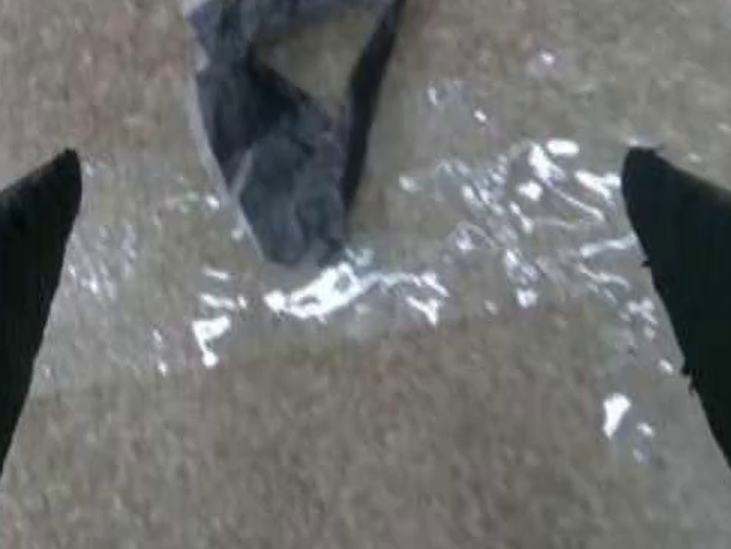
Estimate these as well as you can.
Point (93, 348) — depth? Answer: 17.8 centimeters
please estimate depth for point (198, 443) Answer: 17.5 centimeters
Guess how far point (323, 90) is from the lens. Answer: 17.8 centimeters
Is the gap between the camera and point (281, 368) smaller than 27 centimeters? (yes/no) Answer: yes
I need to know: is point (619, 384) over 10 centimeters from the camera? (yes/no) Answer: yes
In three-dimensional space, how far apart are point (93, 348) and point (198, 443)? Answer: 3.2 centimeters
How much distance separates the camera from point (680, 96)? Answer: 17.6 centimeters
